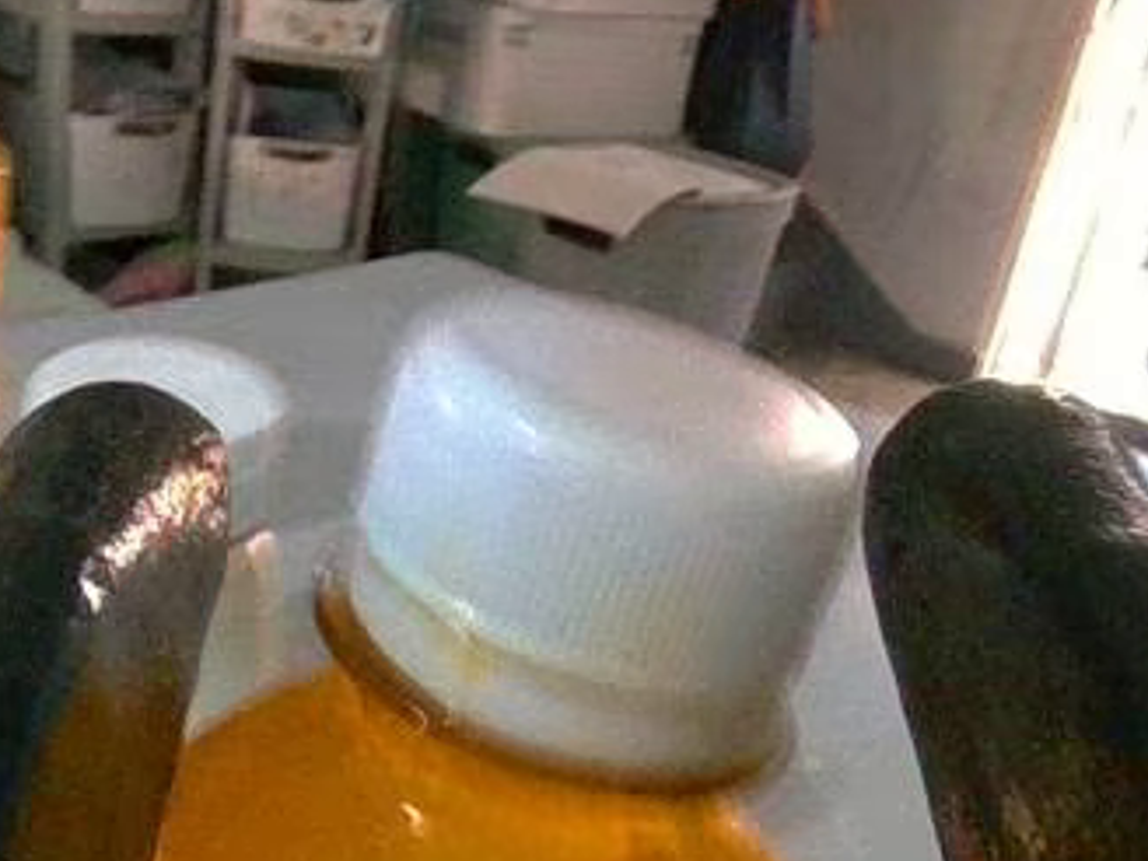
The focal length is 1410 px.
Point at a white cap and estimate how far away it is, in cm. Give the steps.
Location: (607, 505)
Endpoints: (368, 467), (820, 606)
Span in the image = √((820 - 368)² + (606 - 467)²) = 473 px
Actual span ≈ 2.9 cm
Depth = focal length × actual span / span in the image = 1410 × 2.9 / 473 = 8.6 cm
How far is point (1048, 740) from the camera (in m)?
0.072
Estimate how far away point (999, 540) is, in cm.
7.8
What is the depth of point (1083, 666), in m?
0.070
